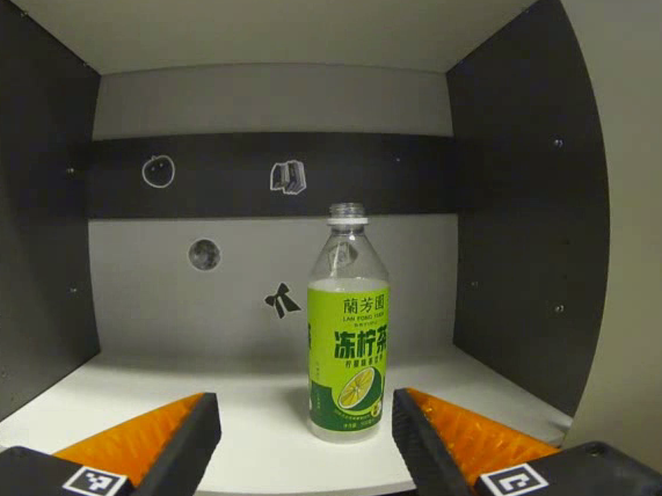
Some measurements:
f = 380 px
Question: Could you estimate how far the point at (x=288, y=453) is from the camera? No need to be exact. Say it as you would aloud.
Answer: Two hundred fifty-nine millimetres

Question: Need depth of the point at (x=322, y=168) from the camera. No need to be exact. Say it as you would aloud.
Answer: Four hundred fifty-seven millimetres

Question: The point at (x=414, y=252) and the point at (x=567, y=409): which one is nearer to the camera?
Answer: The point at (x=567, y=409)

Question: Need the camera-distance difference: the point at (x=427, y=362) minus the point at (x=11, y=131). No need to be exact. Say it as you would aloud.
Answer: Two hundred twenty-two millimetres

Question: distance camera the point at (x=395, y=189)
No need to be exact. Say it as you would aloud.
Answer: Four hundred seventy-four millimetres

Question: Distance, the point at (x=395, y=189) to the point at (x=322, y=168)? No need to be exact. Say it as you would aloud.
Answer: One hundred one millimetres

